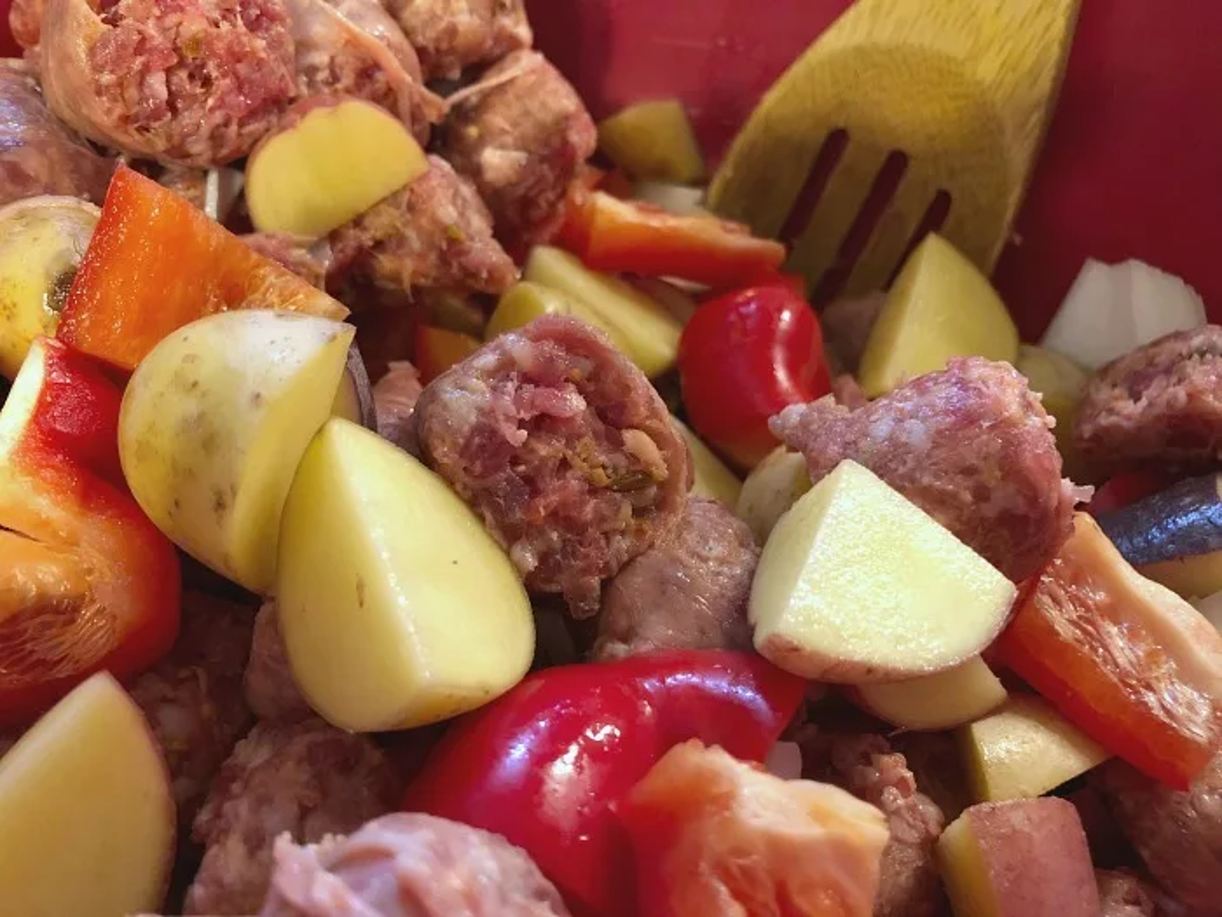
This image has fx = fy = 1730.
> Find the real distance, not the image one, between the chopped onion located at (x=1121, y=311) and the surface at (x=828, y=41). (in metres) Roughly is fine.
0.07
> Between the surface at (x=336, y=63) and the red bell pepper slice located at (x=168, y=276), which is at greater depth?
surface at (x=336, y=63)
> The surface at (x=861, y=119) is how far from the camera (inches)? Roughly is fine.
12
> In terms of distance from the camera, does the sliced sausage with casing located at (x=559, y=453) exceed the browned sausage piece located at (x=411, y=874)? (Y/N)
Y.
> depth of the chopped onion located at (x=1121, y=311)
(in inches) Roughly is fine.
12
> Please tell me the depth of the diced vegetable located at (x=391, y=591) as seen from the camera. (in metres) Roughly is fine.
0.20
